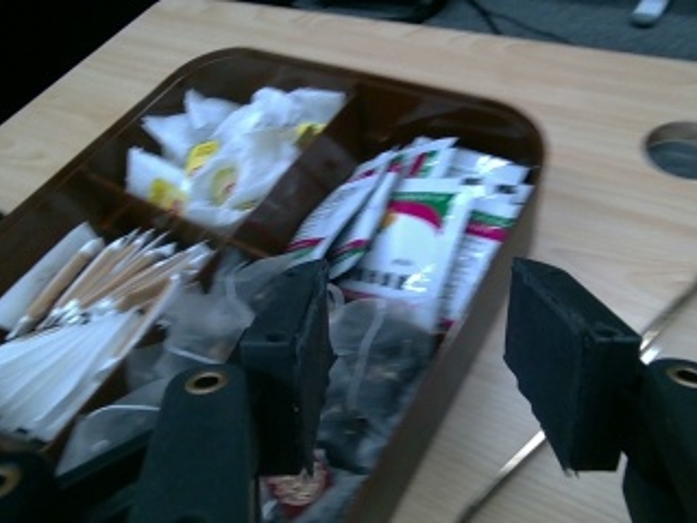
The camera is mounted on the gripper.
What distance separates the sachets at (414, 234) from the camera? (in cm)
22.4 centimetres.
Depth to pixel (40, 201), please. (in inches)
11.2 inches.
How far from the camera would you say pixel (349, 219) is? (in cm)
23.6 centimetres.
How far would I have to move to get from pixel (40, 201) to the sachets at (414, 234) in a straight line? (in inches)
8.6 inches.
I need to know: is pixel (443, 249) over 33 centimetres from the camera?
No.
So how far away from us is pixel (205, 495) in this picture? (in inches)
2.0 inches.
